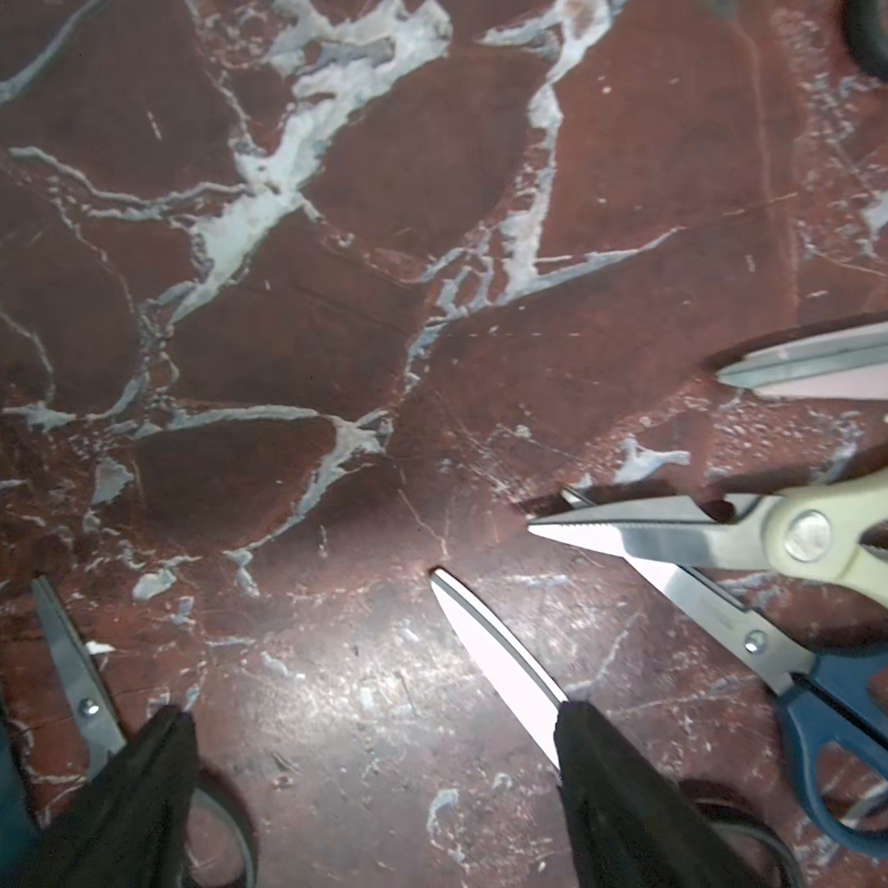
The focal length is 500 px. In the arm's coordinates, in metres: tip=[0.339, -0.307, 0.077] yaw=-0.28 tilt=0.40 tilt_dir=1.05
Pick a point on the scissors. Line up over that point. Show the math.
Scissors: pixel (826, 707)
Going straight down, the gripper lands at: (355, 596)
Offset right in the picture: about 0.151 m
Offset up in the picture: about -0.037 m
Picture right, in the arm's axes = (cos(yaw), sin(yaw)) = (cos(-0.28), sin(-0.28)) = (0.961, -0.276)
Picture up, in the arm's axes = (-sin(yaw), cos(yaw)) = (0.276, 0.961)
Move = offset right * picture right + offset up * picture up = 0.151 * (0.961, -0.276) + (-0.037) * (0.276, 0.961) = (0.135, -0.077) m
Target = tip + move = (0.339, -0.307) + (0.135, -0.077) = (0.474, -0.384) m
Distance to move = sqrt(0.135^2 + (-0.077)^2) = 0.155 m
Lined up already (within 0.02 m)? 0.155 >= 0.02, so no
